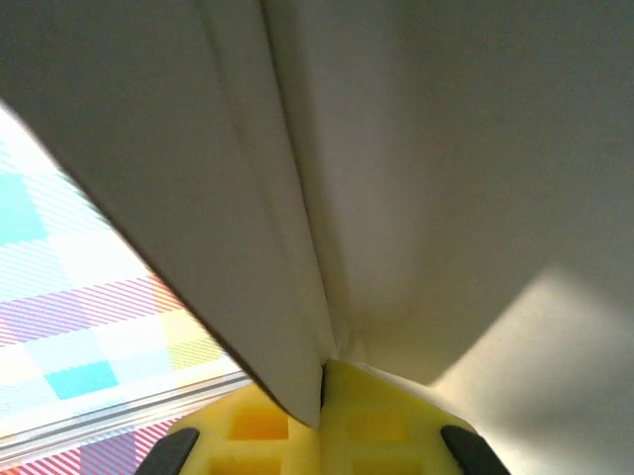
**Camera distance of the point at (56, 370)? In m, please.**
0.581

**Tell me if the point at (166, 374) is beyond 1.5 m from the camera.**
Nope

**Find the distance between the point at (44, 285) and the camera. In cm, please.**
46.8

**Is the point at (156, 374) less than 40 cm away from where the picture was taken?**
Nope

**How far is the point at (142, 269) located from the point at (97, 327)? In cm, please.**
12.7

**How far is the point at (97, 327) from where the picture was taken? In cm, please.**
55.0

